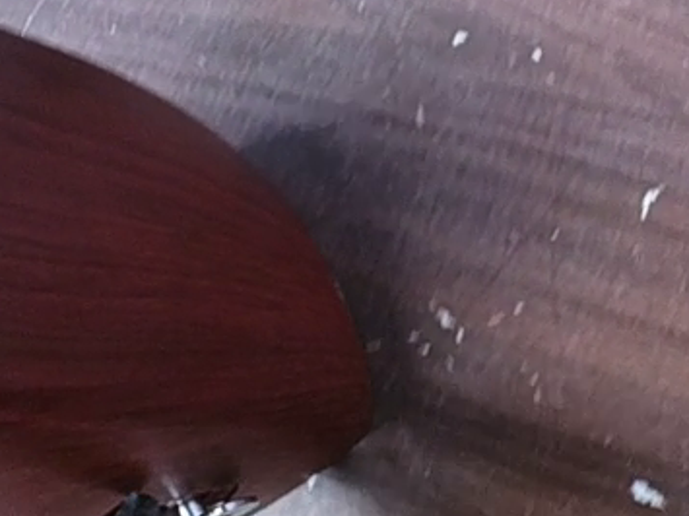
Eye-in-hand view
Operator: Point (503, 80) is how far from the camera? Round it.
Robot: 16 cm.
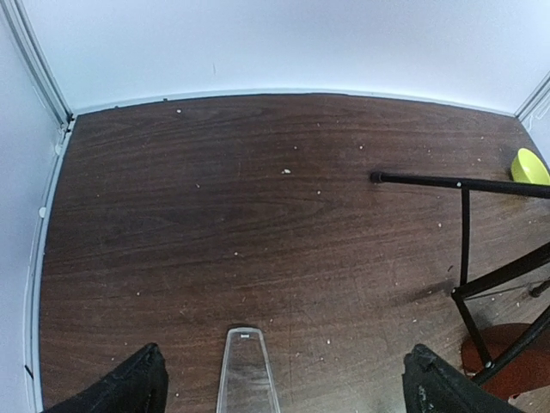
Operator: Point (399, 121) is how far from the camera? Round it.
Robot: 51 cm.
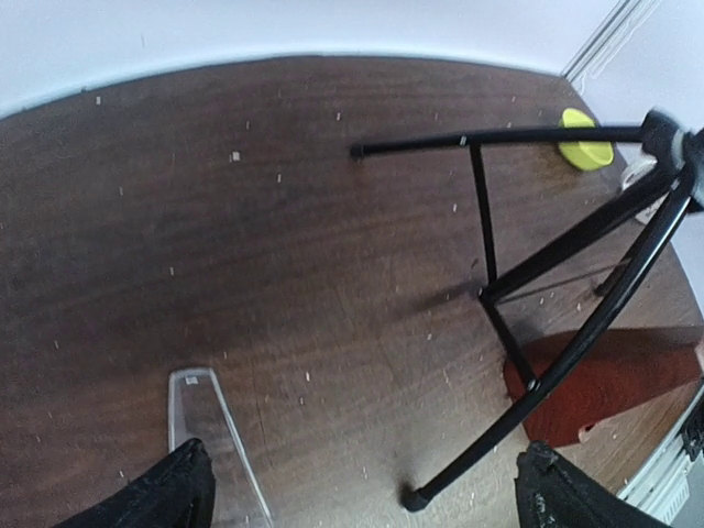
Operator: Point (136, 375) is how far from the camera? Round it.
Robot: 26 cm.
